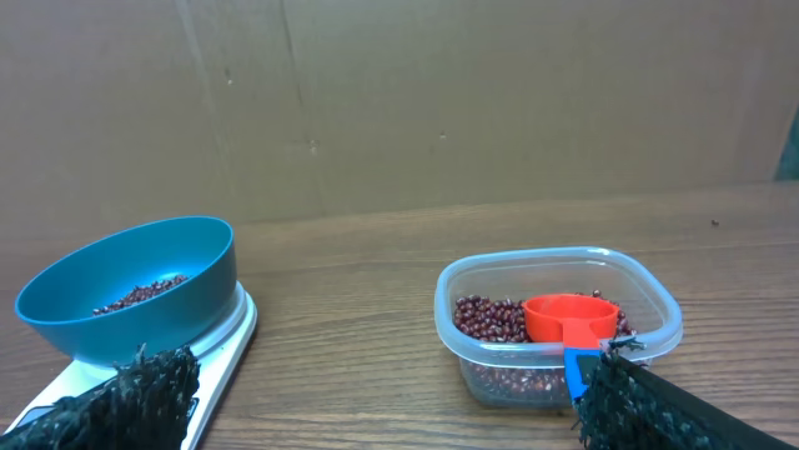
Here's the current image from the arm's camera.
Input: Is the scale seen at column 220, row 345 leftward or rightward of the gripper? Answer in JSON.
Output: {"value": "left"}
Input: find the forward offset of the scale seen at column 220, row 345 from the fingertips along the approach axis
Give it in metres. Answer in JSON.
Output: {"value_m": 0.205}
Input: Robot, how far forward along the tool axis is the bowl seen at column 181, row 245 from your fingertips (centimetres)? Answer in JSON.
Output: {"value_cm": 30.6}
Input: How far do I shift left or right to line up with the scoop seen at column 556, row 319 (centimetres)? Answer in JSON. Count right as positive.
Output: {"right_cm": 10.6}
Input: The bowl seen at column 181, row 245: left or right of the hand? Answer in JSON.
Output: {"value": "left"}
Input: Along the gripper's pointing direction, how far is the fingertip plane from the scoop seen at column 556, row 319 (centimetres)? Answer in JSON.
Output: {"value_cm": 14.9}
